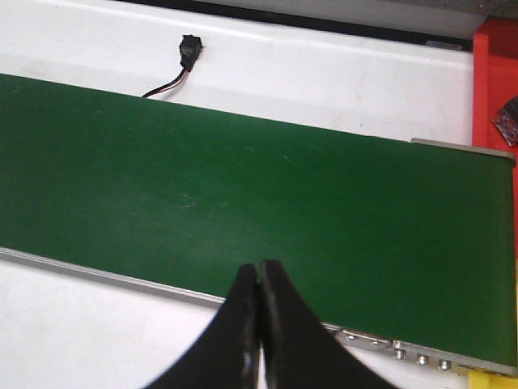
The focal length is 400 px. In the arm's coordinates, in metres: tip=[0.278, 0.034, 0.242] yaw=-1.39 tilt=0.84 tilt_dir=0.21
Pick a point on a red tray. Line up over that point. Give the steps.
Red tray: at (495, 42)
Going straight down, the gripper lands at: (274, 351)
Error right in the picture ~ 0.237 m
Error up in the picture ~ 0.295 m
Picture right, in the arm's axes = (cos(yaw), sin(yaw)) = (cos(-1.39), sin(-1.39)) = (0.180, -0.984)
Picture up, in the arm's axes = (-sin(yaw), cos(yaw)) = (0.984, 0.180)
Move = error right * picture right + error up * picture up = 0.237 * (0.180, -0.984) + 0.295 * (0.984, 0.180) = (0.333, -0.180) m
New position = tip + move = (0.278, 0.034) + (0.333, -0.180) = (0.611, -0.146) m
Distance to move = sqrt(0.333**2 + (-0.180)**2) = 0.379 m
Lined up before the move (within 0.02 m)? 0.379 >= 0.02, so no
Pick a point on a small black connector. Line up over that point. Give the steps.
Small black connector: at (191, 46)
Going straight down, the gripper lands at: (274, 351)
Error right in the picture ~ -0.082 m
Error up in the picture ~ 0.314 m
Picture right, in the arm's axes = (cos(yaw), sin(yaw)) = (cos(-1.39), sin(-1.39)) = (0.180, -0.984)
Picture up, in the arm's axes = (-sin(yaw), cos(yaw)) = (0.984, 0.180)
Move = error right * picture right + error up * picture up = -0.082 * (0.180, -0.984) + 0.314 * (0.984, 0.180) = (0.294, 0.137) m
New position = tip + move = (0.278, 0.034) + (0.294, 0.137) = (0.572, 0.171) m
Distance to move = sqrt(0.294**2 + 0.137**2) = 0.324 m
Lined up before the move (within 0.02 m)? 0.324 >= 0.02, so no
